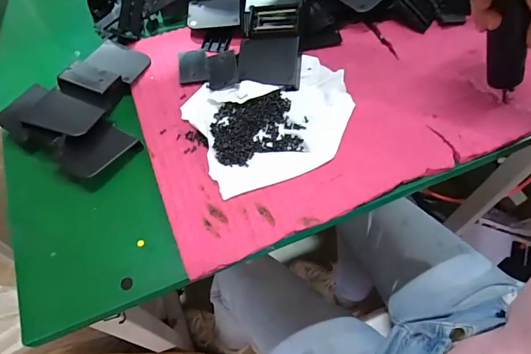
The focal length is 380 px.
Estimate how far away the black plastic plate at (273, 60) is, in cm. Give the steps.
Edge pixels: (237, 63), (300, 63)
True size ~ 7.5 cm
Size in pixels = 300 - 237 = 63 px
Depth = focal length * true size / size in pixels = 380 * 7.5 / 63 = 45.2 cm
